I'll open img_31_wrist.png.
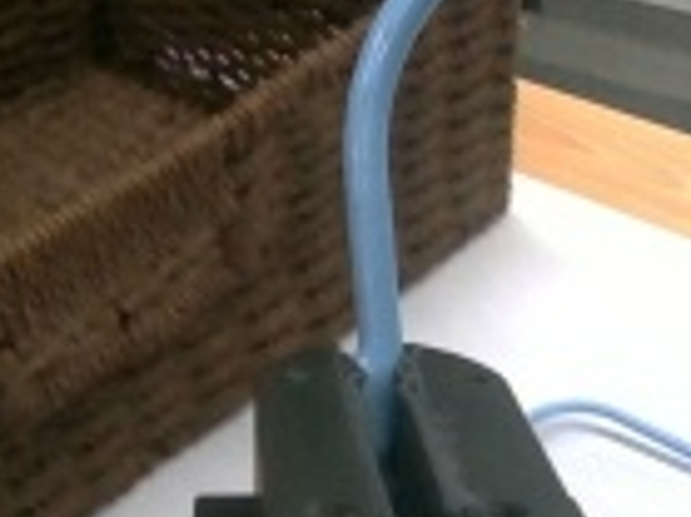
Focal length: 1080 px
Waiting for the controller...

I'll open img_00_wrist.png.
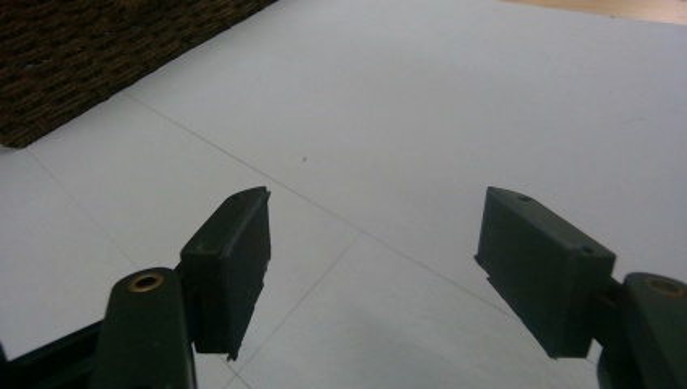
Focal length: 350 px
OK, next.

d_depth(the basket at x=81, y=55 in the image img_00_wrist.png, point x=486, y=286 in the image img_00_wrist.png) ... 13.7cm
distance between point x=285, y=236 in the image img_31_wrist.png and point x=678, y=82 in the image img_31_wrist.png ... 164.4cm
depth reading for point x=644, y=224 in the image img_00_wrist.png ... 17.4cm
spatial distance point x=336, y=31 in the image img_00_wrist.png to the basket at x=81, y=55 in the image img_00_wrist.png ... 23.0cm
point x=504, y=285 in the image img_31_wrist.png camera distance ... 41.9cm
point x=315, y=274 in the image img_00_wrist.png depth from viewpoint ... 18.2cm
